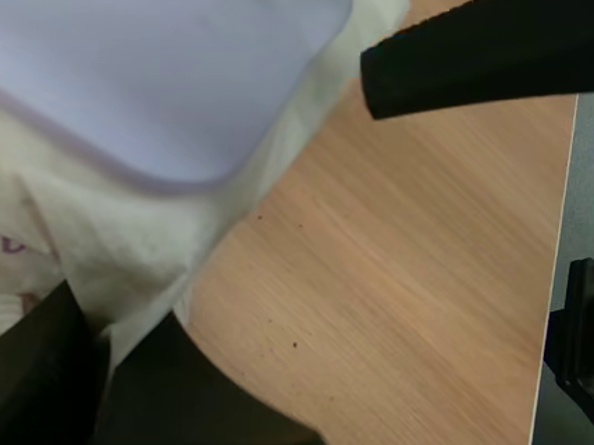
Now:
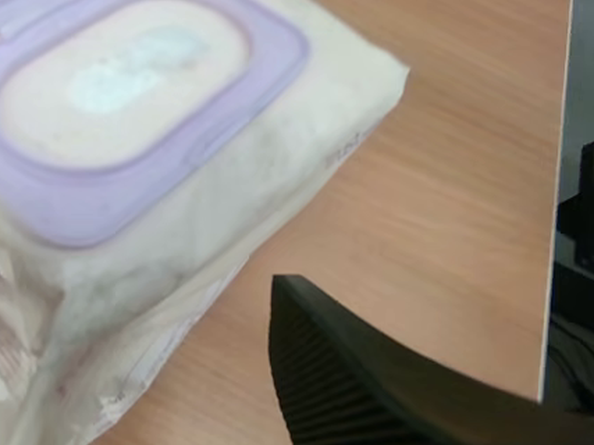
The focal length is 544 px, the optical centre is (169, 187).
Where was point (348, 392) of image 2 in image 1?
on the gripper
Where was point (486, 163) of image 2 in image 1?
[488, 248]
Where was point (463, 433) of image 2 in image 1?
on the gripper
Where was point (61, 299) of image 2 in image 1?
moved
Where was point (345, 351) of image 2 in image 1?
on the gripper
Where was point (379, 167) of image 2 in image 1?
[384, 217]
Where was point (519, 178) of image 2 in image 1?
[517, 274]
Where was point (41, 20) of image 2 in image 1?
out of view
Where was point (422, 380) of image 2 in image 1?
on the gripper
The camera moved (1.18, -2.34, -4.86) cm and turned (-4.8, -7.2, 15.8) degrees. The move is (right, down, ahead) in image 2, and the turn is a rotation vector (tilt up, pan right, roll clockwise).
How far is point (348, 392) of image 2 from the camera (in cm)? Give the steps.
Match in image 1: it moves with the camera, so can't triangulate
Estimated depth ≈ 7.2 cm
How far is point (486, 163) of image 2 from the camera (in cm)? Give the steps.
Match in image 1: (488, 248)
Lens distortion: small
Without the rotation = (488, 248) rotated by (4.8, 7.2, -15.8) degrees = (586, 99)
Shift in x = 586 - 486 = 100 px
Pixels from centre = 586 - 169 = 417 px
Depth = (focal length * move right - pixels from centre * move ahead) / shift = (544 * 1.18 - 417 * (-4.86)) / 100 = (641.92 - (-2026.62)) / 100 = 2668.54 / 100 = 26.7 cm
